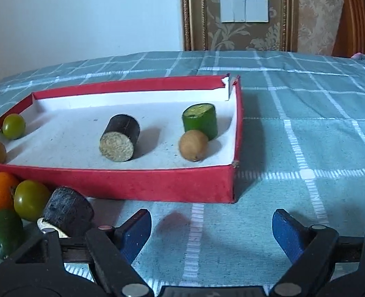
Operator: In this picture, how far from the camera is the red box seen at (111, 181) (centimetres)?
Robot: 18.2 cm
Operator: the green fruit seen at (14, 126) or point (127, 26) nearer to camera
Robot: the green fruit seen at (14, 126)
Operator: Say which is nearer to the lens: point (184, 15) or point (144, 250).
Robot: point (144, 250)
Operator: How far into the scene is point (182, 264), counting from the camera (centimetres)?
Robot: 14.7 cm
